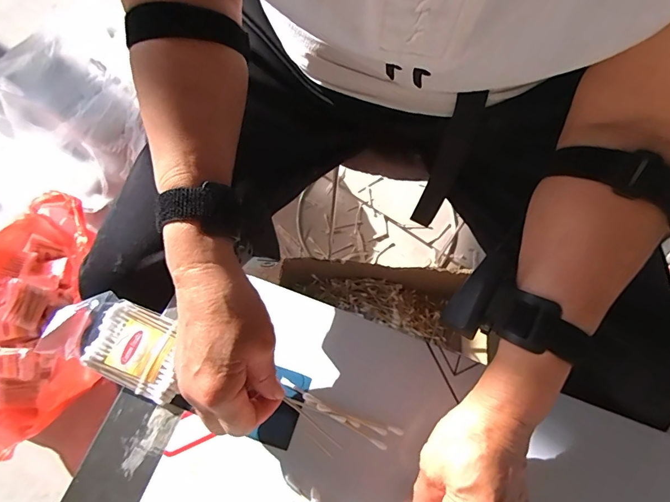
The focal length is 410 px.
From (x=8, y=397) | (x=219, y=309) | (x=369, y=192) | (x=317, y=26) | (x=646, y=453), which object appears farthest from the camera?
(x=369, y=192)

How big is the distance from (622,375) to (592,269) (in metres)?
0.171

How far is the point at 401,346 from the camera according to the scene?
1.188 feet

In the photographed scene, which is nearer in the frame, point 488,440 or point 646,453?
point 488,440

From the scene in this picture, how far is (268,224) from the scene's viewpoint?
32.7 centimetres

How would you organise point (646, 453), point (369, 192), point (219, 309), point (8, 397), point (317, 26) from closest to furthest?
point (317, 26), point (219, 309), point (646, 453), point (8, 397), point (369, 192)

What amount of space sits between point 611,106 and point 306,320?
271 millimetres

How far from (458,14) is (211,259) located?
0.636 feet

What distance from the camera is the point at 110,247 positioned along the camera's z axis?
35.6cm

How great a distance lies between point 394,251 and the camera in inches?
34.36

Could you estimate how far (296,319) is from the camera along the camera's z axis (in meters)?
0.364

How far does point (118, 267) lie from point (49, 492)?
624 millimetres

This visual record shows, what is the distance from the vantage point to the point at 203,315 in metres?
0.257

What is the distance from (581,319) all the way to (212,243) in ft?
0.794

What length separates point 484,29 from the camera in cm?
19.6

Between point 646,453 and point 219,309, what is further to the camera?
point 646,453

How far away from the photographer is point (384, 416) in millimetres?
335

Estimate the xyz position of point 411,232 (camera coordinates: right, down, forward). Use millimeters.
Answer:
(167, -39, 889)

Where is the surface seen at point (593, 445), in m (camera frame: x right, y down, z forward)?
(0.223, 0.168, 0.353)

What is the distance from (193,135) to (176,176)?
30mm

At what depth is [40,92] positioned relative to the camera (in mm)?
670

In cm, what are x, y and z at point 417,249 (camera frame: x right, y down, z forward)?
(17.7, -0.4, 87.7)

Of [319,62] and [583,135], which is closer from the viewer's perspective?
[583,135]
